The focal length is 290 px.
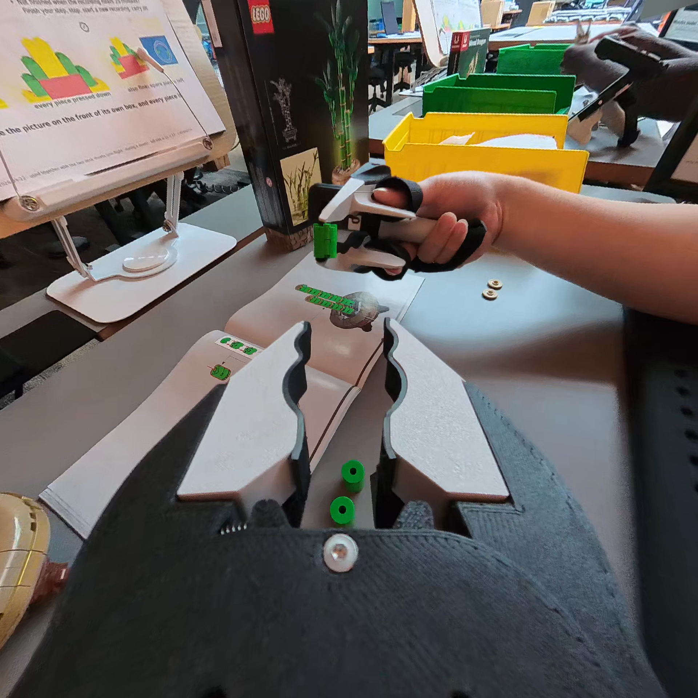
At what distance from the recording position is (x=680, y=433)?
0.697 ft

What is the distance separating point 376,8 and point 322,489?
6.960 meters

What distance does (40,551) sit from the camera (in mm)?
167

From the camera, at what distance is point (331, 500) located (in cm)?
21.3

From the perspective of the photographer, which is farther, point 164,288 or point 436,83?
point 436,83

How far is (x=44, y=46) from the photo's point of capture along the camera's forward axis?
0.831 ft

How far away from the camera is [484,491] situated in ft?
0.207

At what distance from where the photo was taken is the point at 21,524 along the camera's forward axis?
0.166 m

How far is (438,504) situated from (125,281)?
48.7 cm

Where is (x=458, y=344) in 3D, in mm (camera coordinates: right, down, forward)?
(115, -4, 308)

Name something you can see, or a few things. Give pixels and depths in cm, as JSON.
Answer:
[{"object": "open booklet", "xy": [332, 381], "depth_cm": 27.4}]

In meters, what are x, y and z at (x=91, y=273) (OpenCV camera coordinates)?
(-0.364, -0.106, 0.414)

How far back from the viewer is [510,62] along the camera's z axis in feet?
3.765

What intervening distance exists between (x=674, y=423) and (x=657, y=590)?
120 mm

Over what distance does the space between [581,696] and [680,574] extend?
0.703 ft

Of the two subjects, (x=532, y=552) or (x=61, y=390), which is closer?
(x=532, y=552)

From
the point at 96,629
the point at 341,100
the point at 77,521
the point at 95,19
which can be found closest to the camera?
the point at 96,629

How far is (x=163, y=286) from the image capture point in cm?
39.4
